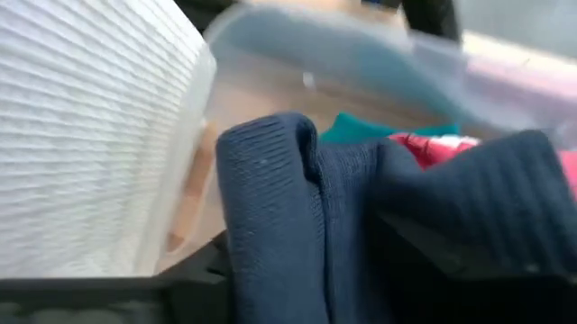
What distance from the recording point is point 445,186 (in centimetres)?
8.6

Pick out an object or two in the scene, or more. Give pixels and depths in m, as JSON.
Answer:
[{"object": "dark blue knit cloth", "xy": [298, 207], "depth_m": 0.075}]

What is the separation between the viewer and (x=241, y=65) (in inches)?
6.96

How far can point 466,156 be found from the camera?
9.0 cm

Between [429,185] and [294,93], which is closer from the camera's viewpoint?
[429,185]

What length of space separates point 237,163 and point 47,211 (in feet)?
0.214

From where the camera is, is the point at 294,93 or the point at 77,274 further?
the point at 294,93

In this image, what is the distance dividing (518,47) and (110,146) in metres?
0.204

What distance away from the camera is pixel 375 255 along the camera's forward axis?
0.303 feet

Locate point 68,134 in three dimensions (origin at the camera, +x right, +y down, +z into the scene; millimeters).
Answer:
(-67, -8, 86)

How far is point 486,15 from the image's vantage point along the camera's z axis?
6.36 inches

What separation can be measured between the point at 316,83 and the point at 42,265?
14.5 cm

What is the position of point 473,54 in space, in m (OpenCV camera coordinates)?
(0.081, -0.049, 0.131)

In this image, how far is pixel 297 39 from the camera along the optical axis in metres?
0.156

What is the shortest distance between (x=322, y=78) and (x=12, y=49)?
0.437 feet

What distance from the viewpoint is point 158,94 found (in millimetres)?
125

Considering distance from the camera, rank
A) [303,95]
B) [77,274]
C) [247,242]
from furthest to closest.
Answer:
[303,95] > [77,274] > [247,242]

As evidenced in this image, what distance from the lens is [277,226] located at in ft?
0.230
